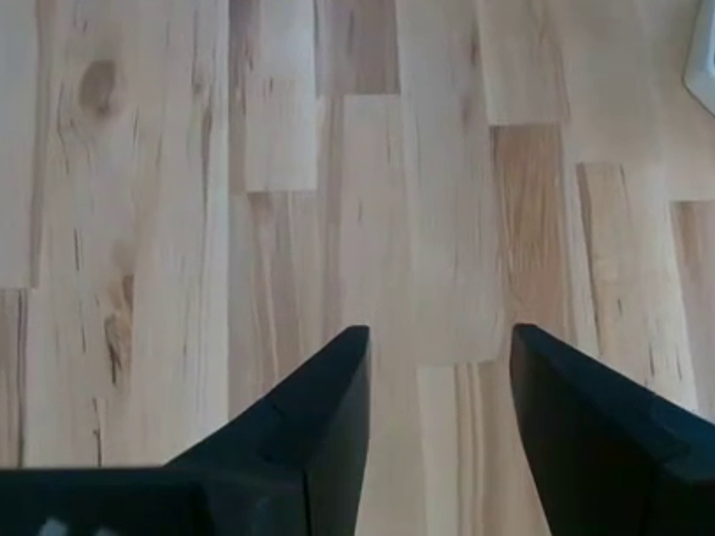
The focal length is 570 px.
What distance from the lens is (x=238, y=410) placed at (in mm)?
265

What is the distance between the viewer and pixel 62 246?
279 millimetres

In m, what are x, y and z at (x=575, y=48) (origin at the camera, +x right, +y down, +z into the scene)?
(0.118, -0.119, 0.298)

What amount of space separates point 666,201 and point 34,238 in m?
0.314

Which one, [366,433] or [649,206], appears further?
[649,206]

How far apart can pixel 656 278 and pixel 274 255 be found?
0.619 feet

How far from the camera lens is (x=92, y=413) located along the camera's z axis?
0.265 m

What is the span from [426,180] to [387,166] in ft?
0.068

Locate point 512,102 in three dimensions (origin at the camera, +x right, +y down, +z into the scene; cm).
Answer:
(8.1, -8.6, 29.3)

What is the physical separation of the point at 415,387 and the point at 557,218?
110 mm

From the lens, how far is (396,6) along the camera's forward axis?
0.302 meters

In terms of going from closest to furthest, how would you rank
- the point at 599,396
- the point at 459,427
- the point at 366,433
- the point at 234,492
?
the point at 234,492 < the point at 599,396 < the point at 366,433 < the point at 459,427

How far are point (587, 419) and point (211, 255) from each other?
0.755 ft

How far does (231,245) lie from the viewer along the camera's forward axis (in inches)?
10.99

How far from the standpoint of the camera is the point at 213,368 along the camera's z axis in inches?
10.58

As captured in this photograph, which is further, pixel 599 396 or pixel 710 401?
pixel 710 401

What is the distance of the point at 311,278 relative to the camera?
0.276 meters

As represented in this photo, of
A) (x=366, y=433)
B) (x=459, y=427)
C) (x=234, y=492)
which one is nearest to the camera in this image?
(x=234, y=492)

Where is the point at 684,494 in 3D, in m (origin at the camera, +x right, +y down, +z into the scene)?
(0.031, 0.021, 0.053)

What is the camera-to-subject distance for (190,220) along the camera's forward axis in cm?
28.1

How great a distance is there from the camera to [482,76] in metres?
0.295

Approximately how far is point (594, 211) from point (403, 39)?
13.4cm

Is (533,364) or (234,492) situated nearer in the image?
(234,492)
